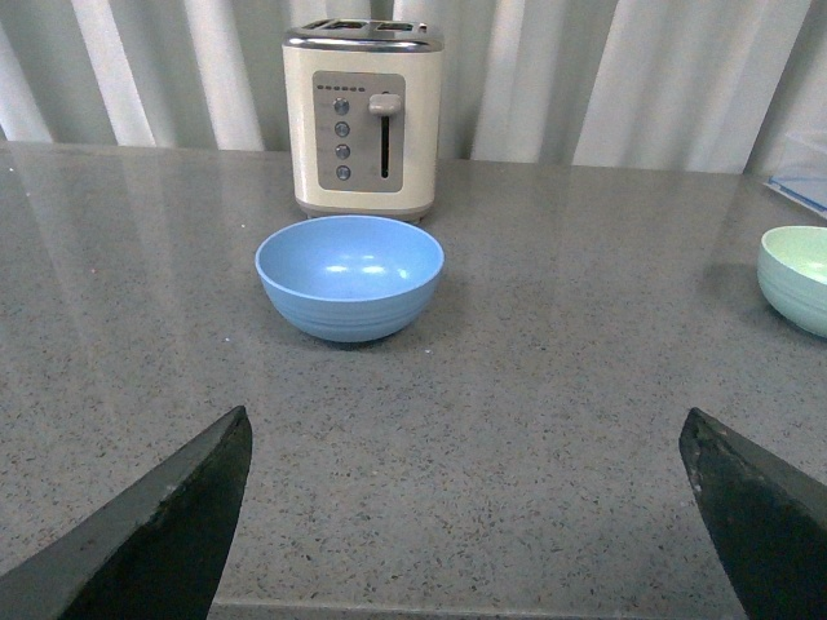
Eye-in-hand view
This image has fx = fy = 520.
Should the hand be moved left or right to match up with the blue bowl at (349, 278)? Left
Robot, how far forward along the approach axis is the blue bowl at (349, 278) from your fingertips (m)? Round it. 0.31 meters
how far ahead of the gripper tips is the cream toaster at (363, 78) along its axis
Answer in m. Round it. 0.42 meters
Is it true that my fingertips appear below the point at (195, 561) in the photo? No
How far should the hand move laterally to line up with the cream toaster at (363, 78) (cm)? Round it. 5 centimeters left
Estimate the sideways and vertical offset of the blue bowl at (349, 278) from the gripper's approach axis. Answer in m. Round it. 0.06 meters left; 0.12 meters down
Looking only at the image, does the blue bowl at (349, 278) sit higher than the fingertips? Yes
